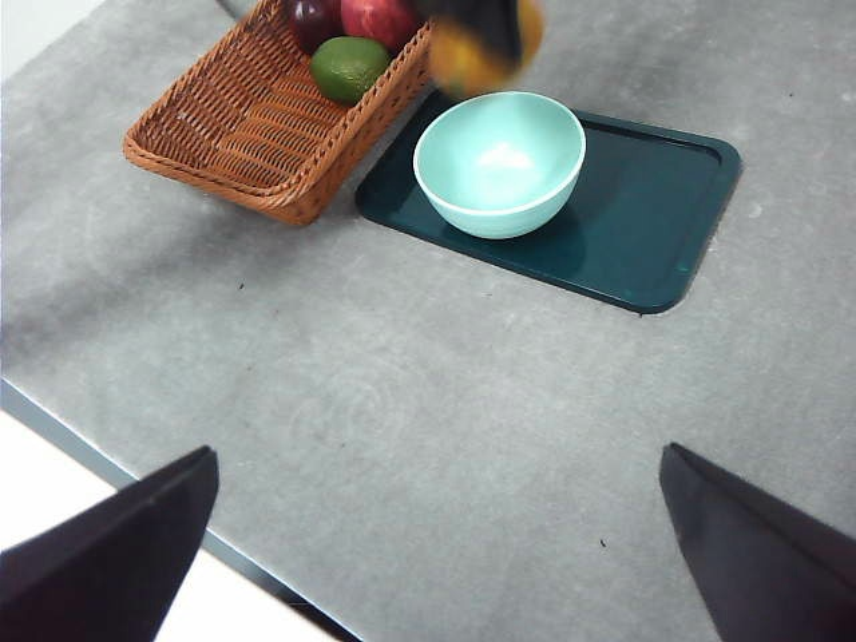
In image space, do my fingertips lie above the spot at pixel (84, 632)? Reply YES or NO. YES.
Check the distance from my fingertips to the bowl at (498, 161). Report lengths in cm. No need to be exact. 38
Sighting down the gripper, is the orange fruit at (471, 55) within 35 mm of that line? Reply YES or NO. NO.
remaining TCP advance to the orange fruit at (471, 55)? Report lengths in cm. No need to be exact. 24
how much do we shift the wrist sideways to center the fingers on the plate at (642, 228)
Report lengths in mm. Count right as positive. +145
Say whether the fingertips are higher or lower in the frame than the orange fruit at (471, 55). Lower.
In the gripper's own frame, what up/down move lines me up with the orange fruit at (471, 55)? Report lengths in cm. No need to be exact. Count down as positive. -9
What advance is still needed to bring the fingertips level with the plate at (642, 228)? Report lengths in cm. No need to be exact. 32
